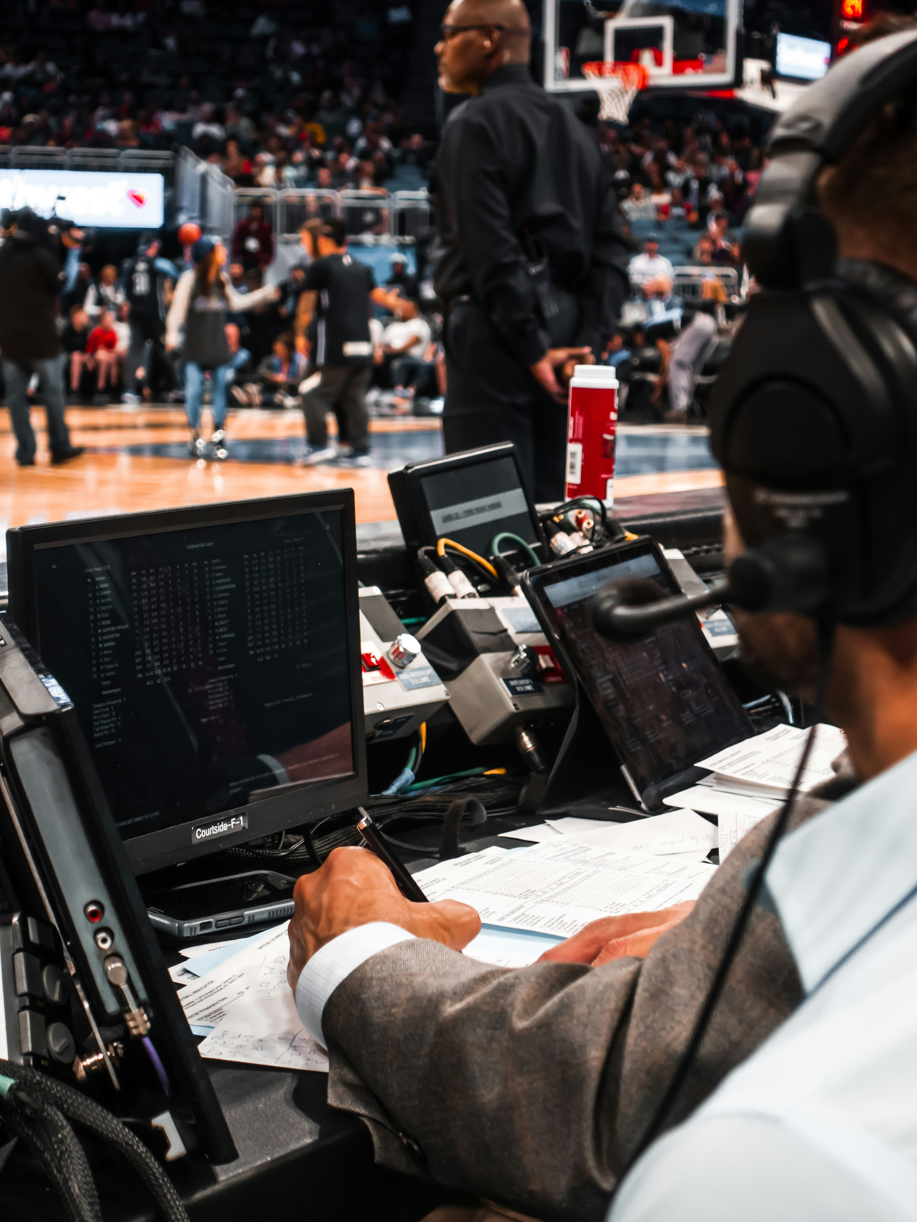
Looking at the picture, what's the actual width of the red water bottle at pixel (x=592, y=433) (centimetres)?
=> 7.6cm
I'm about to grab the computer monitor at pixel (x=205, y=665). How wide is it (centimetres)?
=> 38.6cm
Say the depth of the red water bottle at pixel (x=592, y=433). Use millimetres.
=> 3011mm
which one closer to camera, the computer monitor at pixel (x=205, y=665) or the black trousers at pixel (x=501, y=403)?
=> the computer monitor
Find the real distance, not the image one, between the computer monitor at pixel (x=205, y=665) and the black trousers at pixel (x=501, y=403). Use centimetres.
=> 182.8cm
